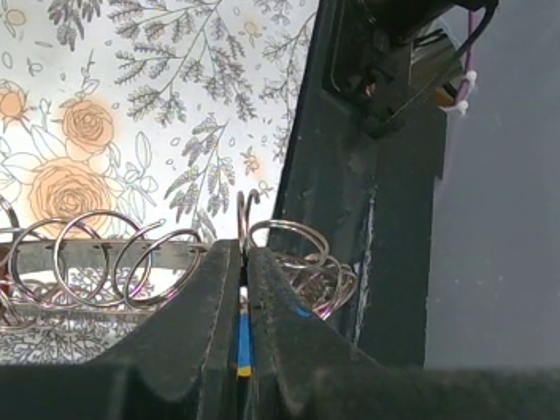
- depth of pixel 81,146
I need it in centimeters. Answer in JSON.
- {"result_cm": 29.9}
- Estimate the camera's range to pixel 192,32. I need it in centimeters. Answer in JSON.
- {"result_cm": 36.4}
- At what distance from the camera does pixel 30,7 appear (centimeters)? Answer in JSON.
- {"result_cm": 30.6}
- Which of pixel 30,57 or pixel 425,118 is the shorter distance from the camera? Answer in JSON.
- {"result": "pixel 30,57"}
